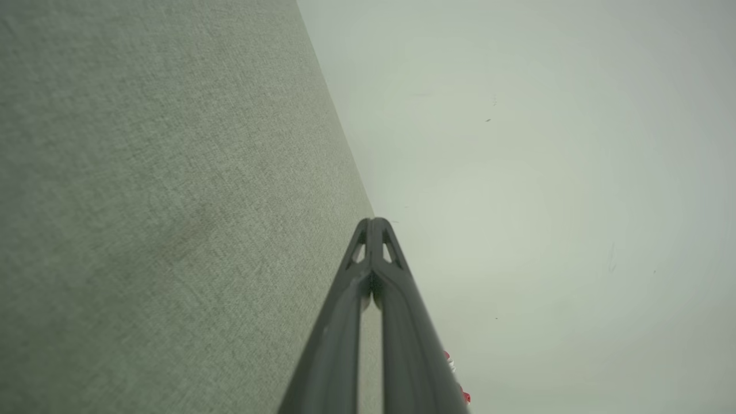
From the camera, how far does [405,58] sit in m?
0.472

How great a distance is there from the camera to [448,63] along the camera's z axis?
468mm
